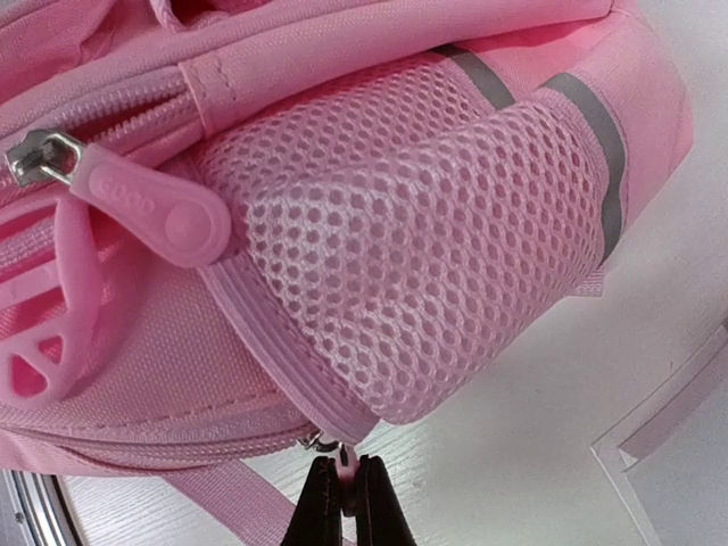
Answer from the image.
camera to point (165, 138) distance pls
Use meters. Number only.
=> 0.065
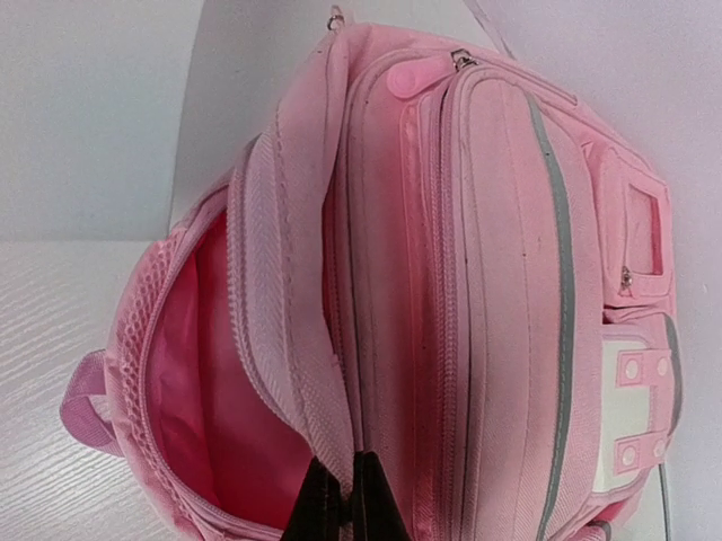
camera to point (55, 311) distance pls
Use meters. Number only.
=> 0.161
